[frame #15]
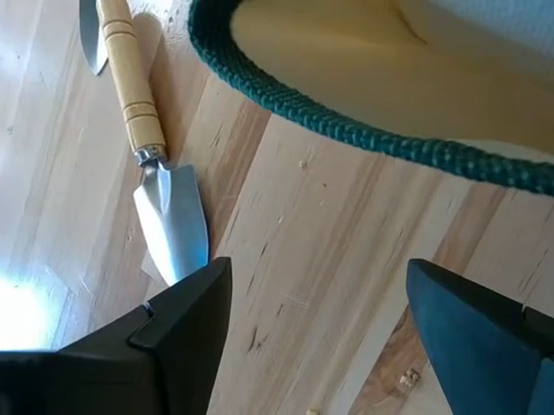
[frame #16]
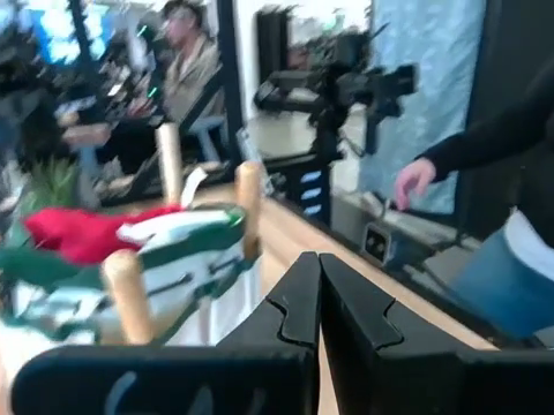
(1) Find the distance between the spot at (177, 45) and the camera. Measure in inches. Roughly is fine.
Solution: 95
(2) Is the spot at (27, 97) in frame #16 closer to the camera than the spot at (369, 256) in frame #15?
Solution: No
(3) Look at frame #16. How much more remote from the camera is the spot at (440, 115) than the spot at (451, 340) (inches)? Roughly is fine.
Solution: 87
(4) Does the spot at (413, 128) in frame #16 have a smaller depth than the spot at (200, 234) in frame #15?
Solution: No
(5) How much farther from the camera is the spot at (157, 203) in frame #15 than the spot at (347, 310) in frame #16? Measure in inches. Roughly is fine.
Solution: 5
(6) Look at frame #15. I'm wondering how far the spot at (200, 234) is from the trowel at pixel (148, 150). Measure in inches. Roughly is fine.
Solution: 2
